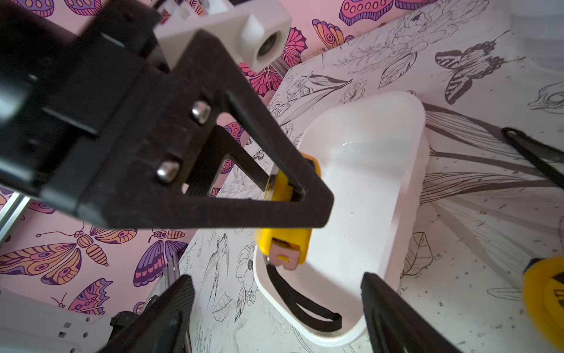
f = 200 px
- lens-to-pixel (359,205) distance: 10.2 inches
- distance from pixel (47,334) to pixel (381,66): 24.3 inches
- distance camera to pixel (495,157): 7.2 inches
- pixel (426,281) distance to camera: 7.0 inches
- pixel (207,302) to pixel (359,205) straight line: 14.0 inches
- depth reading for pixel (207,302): 15.9 inches
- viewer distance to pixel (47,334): 9.9 inches
